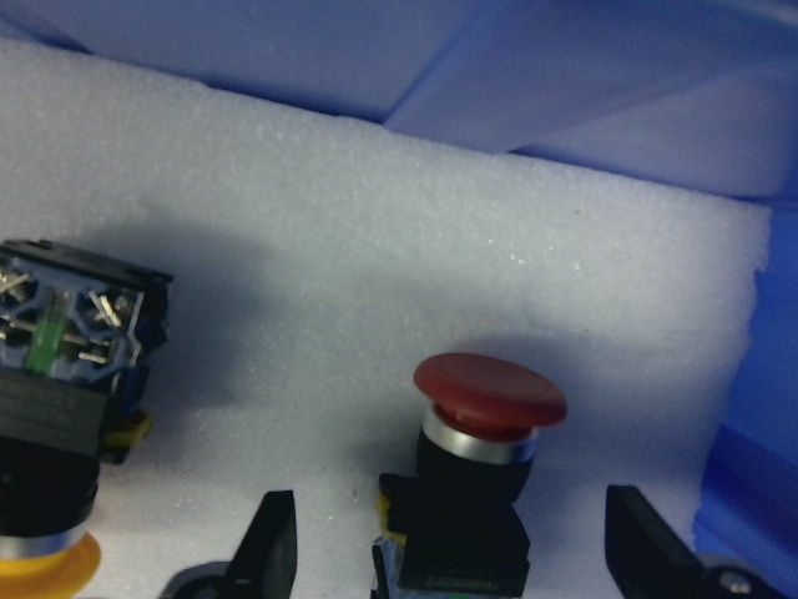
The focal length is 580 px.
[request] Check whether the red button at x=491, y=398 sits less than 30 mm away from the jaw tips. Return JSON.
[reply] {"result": false}
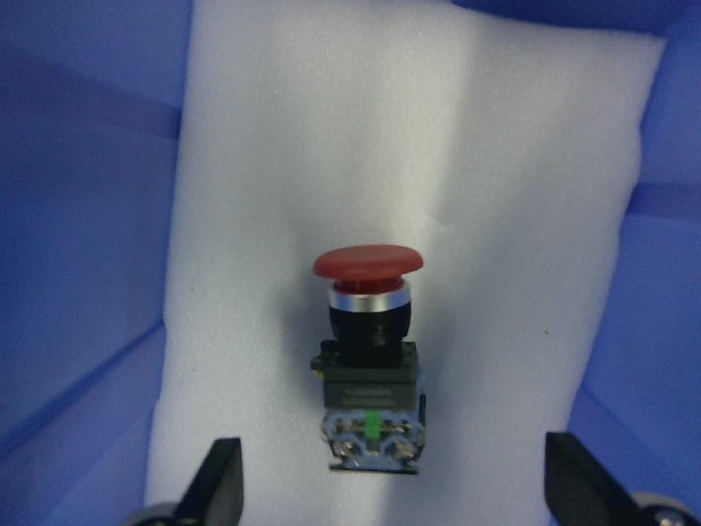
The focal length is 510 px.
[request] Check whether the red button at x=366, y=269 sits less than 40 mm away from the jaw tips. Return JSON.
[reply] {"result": false}
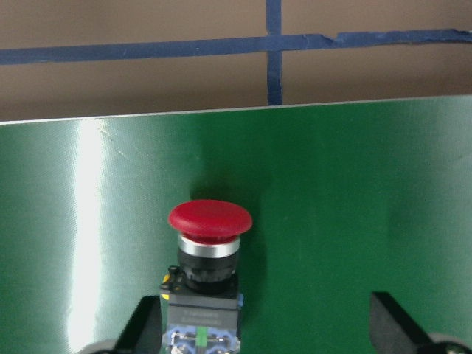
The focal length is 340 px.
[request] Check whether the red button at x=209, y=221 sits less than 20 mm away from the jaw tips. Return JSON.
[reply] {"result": false}
